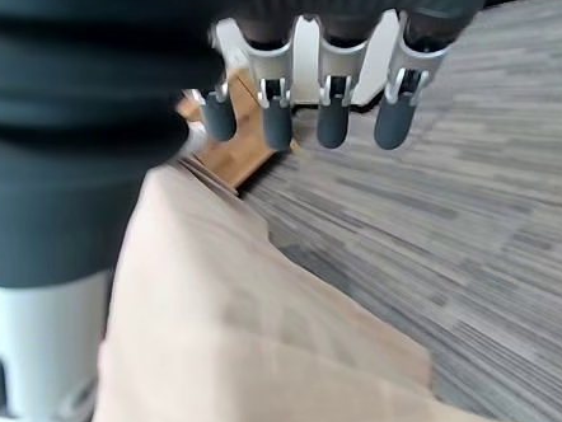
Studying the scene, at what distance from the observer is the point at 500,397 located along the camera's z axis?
605mm

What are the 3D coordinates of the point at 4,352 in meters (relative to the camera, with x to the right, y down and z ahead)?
(-0.046, 0.023, 0.066)

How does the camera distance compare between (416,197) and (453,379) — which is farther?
(416,197)

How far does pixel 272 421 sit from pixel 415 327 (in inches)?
27.52

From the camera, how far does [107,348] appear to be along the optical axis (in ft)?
0.68

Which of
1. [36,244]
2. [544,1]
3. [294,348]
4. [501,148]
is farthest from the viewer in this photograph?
[544,1]

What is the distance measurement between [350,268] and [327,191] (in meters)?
0.40

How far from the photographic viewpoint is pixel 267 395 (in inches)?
5.88

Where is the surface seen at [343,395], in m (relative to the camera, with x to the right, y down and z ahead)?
(0.024, 0.072, 0.158)

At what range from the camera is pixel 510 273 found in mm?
730

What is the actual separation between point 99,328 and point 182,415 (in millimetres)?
94

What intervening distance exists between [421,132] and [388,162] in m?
0.13

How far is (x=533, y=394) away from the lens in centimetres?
58.1

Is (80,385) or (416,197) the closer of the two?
(80,385)

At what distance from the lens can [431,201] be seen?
98.3 cm

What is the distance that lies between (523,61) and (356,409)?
50.97 inches

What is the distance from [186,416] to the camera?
0.15m

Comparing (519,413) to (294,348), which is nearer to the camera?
(294,348)

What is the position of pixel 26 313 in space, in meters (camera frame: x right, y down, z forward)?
(-0.041, 0.016, 0.064)

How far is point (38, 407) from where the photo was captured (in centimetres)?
7.1

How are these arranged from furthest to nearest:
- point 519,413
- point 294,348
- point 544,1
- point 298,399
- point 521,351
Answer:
1. point 544,1
2. point 521,351
3. point 519,413
4. point 294,348
5. point 298,399

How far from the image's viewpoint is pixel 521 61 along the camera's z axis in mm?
1159
